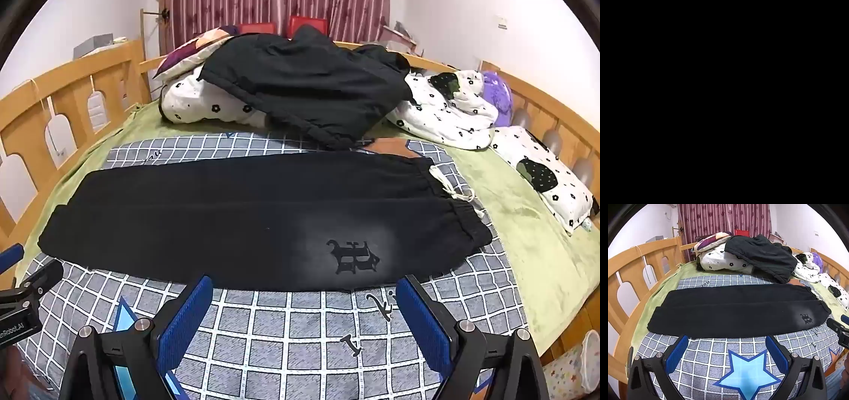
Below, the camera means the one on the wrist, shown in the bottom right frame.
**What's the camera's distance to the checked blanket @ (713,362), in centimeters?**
Looks like 22.3 centimeters.

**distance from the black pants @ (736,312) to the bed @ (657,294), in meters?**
It comes to 0.539 meters.

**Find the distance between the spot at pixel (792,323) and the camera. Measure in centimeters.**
That's 28.6 centimeters.

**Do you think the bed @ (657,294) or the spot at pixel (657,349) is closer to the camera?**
It's the spot at pixel (657,349).

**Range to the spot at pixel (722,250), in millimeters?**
Depth: 576 millimeters.

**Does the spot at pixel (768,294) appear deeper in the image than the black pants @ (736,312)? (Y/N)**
Y

